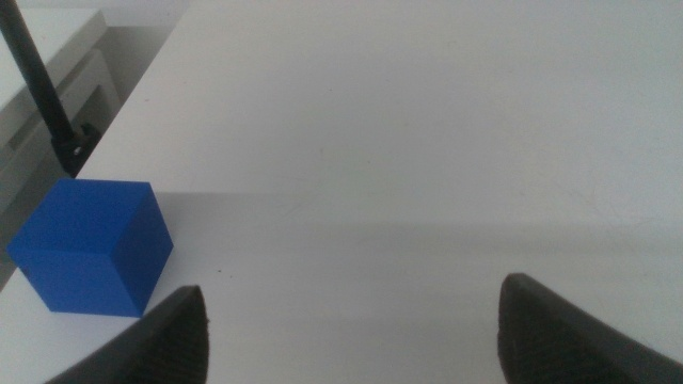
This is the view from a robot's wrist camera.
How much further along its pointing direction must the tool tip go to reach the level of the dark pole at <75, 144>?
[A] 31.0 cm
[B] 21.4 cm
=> A
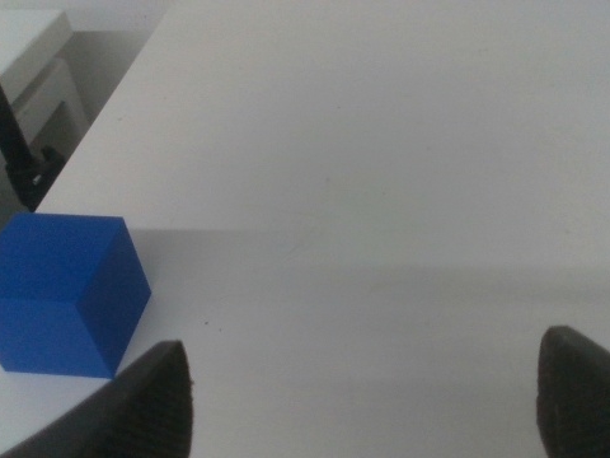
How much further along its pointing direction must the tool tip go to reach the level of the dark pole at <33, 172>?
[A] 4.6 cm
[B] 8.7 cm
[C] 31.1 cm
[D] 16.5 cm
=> C
